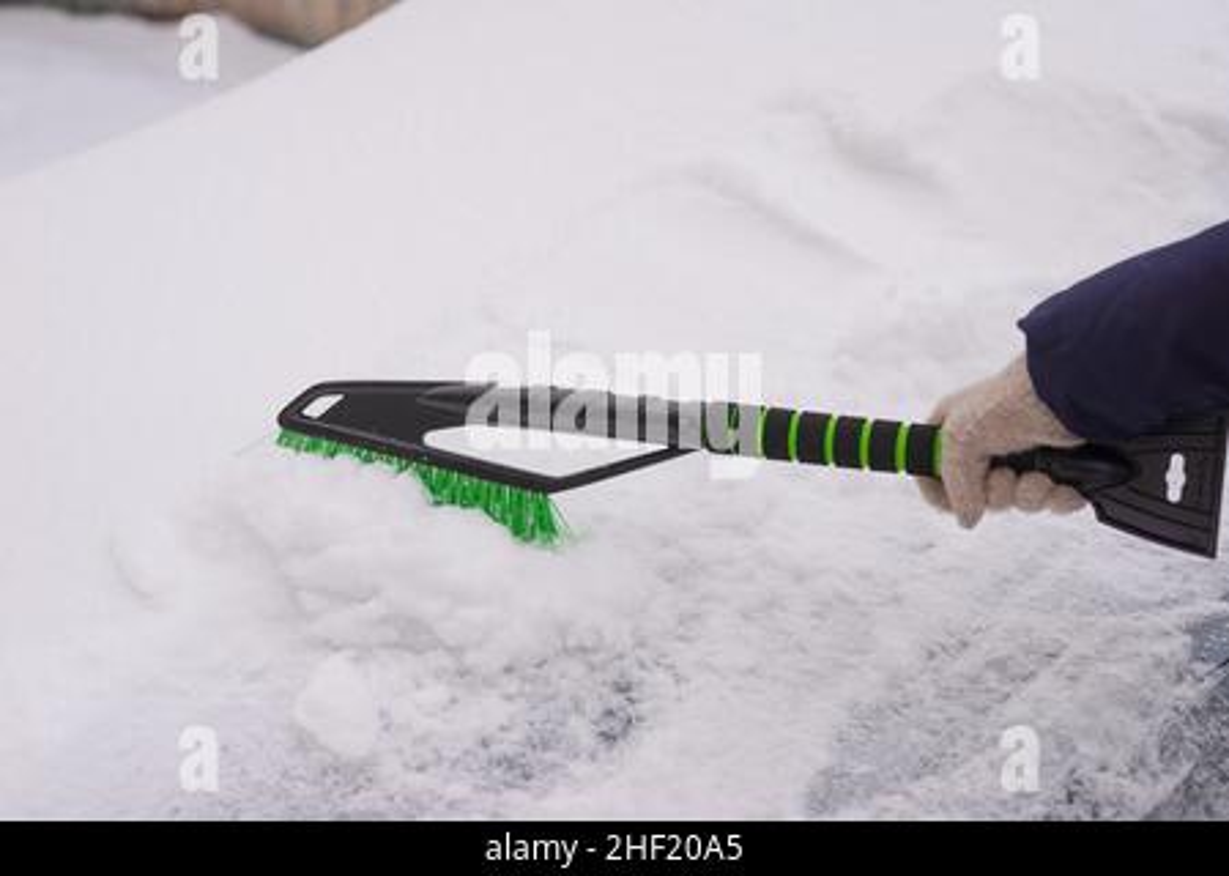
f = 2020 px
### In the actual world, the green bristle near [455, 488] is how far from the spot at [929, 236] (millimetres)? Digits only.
431

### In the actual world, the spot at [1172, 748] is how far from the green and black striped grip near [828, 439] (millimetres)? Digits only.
266

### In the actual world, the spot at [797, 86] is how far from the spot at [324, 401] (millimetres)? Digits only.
507

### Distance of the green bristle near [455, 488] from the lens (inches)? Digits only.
50.8

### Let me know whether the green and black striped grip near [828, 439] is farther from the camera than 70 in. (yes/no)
No.

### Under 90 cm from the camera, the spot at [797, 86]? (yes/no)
No.

